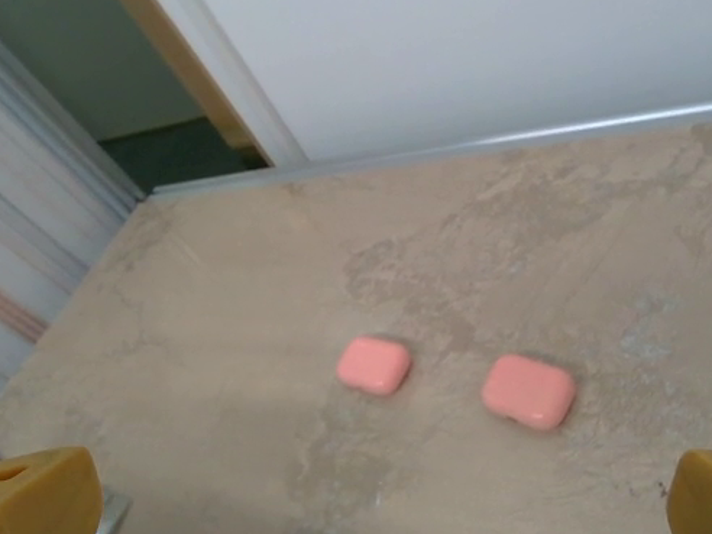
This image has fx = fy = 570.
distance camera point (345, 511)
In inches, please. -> 15.9 in
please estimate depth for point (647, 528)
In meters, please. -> 0.308 m
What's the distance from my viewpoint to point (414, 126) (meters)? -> 0.731 m
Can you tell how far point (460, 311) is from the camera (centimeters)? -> 47.1 cm
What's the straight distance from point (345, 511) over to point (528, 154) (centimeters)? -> 37.5 cm
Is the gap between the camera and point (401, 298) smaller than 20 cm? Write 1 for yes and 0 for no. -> 0
